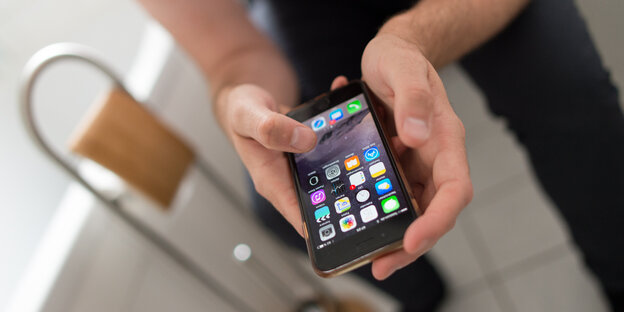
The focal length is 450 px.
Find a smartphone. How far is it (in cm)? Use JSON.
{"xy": [349, 183], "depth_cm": 32.5}
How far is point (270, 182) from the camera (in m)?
0.370
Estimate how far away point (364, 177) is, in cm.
32.3
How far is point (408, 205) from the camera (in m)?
0.304
